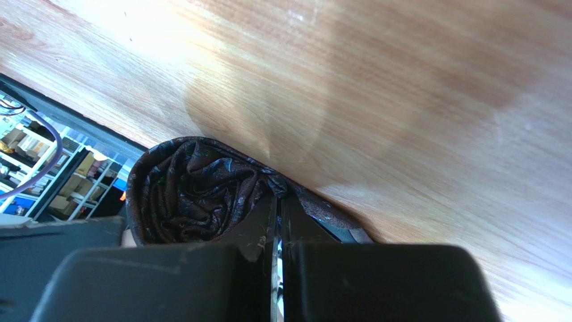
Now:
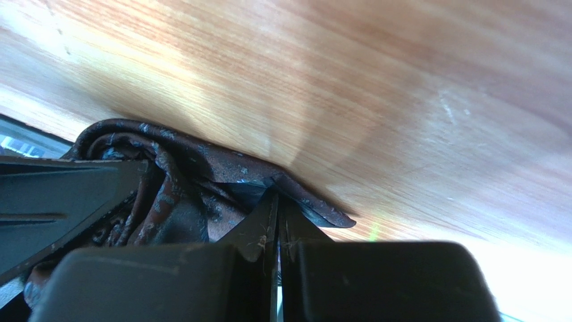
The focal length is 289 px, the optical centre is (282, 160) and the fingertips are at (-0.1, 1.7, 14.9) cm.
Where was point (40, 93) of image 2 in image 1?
[98, 84]
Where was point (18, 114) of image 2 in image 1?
[77, 105]
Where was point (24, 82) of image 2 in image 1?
[85, 73]
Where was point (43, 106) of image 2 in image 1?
[99, 98]
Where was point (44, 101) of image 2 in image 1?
[101, 93]
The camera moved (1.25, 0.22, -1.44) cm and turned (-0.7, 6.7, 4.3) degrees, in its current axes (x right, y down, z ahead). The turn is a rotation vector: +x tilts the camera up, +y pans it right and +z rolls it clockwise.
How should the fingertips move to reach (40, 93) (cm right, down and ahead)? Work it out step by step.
Same point in image 1: (98, 84)
Lens distortion: small
With the camera's turn undone = (98, 84) rotated by (0.7, -6.7, -4.3) degrees = (40, 90)
Shift in y = 90 - 93 = -3 px, too small to triangulate
Estimated depth ≈ 14.7 cm
Right of the camera ≈ -12.5 cm
Down from the camera ≈ -3.5 cm
From the fingertips = (right, down, depth) - fingertips = (-12.5, -3.5, 14.7) - (-0.1, 1.7, 14.9) = (-12.4, -5.2, -0.2) cm
Between the fingers? no
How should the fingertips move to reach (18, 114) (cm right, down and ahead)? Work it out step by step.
Same point in image 1: (77, 105)
Lens distortion: small
With the camera's turn undone = (77, 105) rotated by (0.7, -6.7, -4.3) degrees = (17, 114)
Shift in x = 17 - 18 = -1 px, too small to triangulate
Estimated depth ≈ 23.6 cm
Right of the camera ≈ -21.8 cm
Down from the camera ≈ -3.8 cm
From the fingertips = (right, down, depth) - fingertips = (-21.8, -3.8, 23.6) - (-0.1, 1.7, 14.9) = (-21.7, -5.5, 8.7) cm
Between the fingers? no
